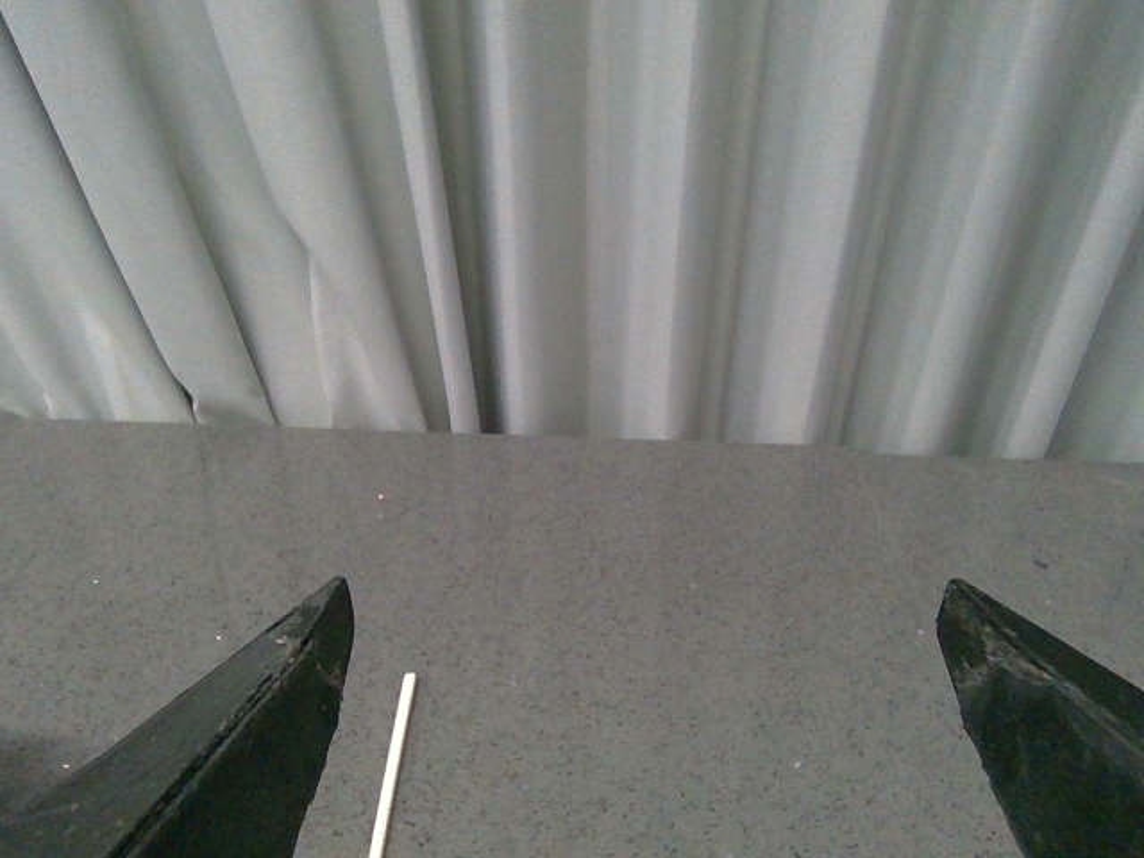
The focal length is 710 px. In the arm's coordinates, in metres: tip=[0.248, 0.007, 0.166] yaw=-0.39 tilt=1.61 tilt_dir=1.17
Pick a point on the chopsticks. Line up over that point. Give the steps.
Chopsticks: pixel (390, 767)
Spot straight below the gripper: below the picture
Error right in the picture ≈ -0.114 m
Error up in the picture ≈ 0.181 m
Picture right, in the arm's axes = (cos(yaw), sin(yaw)) = (cos(-0.39), sin(-0.39)) = (0.925, -0.380)
Picture up, in the arm's axes = (-sin(yaw), cos(yaw)) = (0.380, 0.925)
Move = error right × picture right + error up × picture up = -0.114 × (0.925, -0.380) + 0.181 × (0.380, 0.925) = (-0.037, 0.211) m
Goal = tip + move = (0.248, 0.007) + (-0.037, 0.211) = (0.211, 0.218) m
Distance to move = √((-0.037)² + 0.211²) = 0.214 m
Already lined up (within 0.02 m)? 0.214 ≥ 0.02, so no
